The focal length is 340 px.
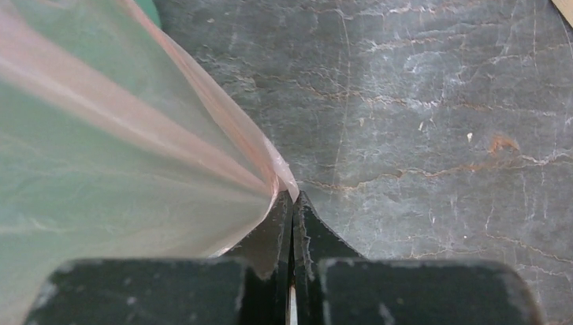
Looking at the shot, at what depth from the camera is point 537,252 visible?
0.742 ft

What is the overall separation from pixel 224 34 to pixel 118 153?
4.29 inches

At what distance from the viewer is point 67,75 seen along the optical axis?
0.23 metres

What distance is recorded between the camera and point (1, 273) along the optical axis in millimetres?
250

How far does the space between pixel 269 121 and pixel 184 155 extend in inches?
2.48

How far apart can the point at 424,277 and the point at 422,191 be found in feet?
0.69

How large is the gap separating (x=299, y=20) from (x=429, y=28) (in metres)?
0.09

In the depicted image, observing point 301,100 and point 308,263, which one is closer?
point 308,263

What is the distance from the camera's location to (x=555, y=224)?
0.733 feet

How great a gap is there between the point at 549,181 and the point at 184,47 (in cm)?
26.2

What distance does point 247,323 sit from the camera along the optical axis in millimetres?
37

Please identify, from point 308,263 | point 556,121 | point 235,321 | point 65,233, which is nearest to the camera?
point 235,321

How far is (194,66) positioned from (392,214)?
167 mm

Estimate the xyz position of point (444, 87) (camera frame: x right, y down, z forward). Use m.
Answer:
(0.104, -0.049, 0.221)

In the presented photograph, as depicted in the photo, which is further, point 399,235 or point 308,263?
point 399,235

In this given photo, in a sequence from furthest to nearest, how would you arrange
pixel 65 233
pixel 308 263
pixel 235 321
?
pixel 65 233 → pixel 308 263 → pixel 235 321

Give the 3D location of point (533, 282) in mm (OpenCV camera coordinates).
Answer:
(171, 83, 228)

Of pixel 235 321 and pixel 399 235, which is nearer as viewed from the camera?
pixel 235 321

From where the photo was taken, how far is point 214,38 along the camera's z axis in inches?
9.02

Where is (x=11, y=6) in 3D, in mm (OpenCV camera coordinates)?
(-182, -103, 228)

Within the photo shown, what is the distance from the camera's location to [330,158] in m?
0.23

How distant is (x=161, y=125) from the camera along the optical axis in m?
0.23

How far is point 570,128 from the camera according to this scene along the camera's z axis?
217mm
